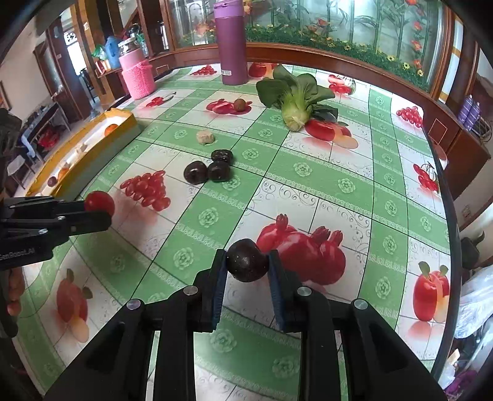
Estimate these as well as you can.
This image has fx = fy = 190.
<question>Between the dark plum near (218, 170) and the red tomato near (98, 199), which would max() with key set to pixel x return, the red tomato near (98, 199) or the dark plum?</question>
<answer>the dark plum</answer>
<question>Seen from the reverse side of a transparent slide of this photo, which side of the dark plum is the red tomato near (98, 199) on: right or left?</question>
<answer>right</answer>
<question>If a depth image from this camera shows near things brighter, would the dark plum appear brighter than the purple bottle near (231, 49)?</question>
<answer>yes</answer>
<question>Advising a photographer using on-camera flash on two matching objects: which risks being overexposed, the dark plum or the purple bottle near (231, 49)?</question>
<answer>the dark plum</answer>
